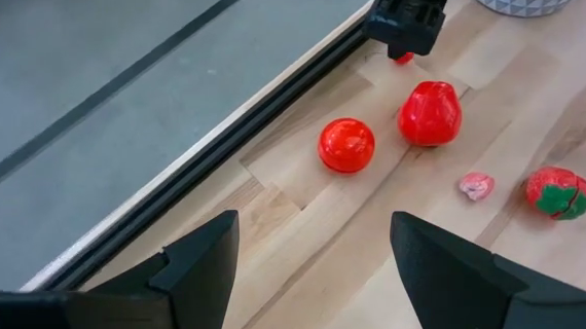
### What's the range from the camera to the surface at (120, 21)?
1.71 metres

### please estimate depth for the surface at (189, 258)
0.07 metres

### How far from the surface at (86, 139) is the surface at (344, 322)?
1.48 metres

